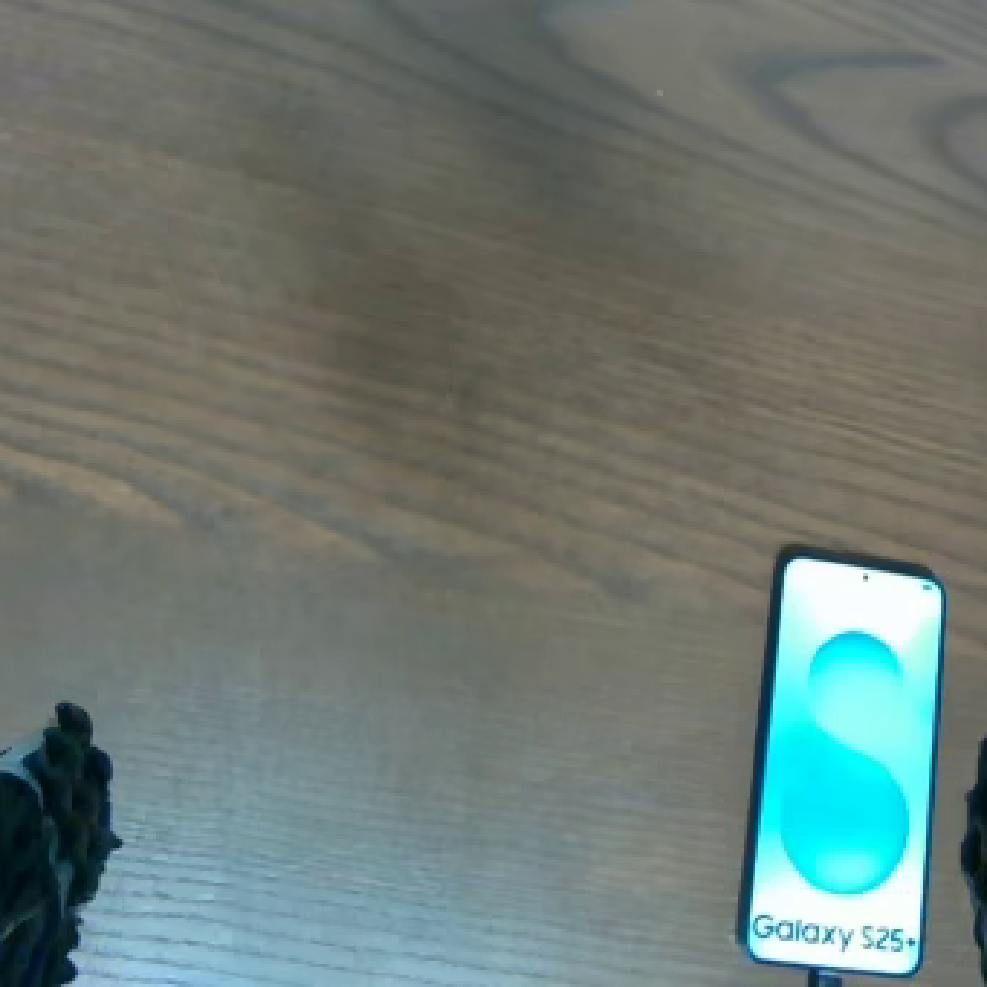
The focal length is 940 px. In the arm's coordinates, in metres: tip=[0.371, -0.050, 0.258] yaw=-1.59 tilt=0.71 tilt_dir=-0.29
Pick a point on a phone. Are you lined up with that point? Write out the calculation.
Phone: pixel (843, 785)
Going straight down, the gripper lands at: (379, 713)
Error right in the image ≈ 0.186 m
Error up in the image ≈ -0.027 m
Image right, in the arm's axes = (cos(yaw), sin(yaw)) = (cos(-1.59), sin(-1.59)) = (-0.019, -1.000)
Image up, in the arm's axes = (-sin(yaw), cos(yaw)) = (1.000, -0.019)
Move = error right × image right + error up × image up = 0.186 × (-0.019, -1.000) + (-0.027) × (1.000, -0.019) = (-0.031, -0.185) m
Target = tip + move = (0.371, -0.050) + (-0.031, -0.185) = (0.340, -0.235) m
Length of the move = √((-0.031)² + (-0.185)²) = 0.188 m
Lined up (within 0.02 m)? 0.188 ≥ 0.02, so no
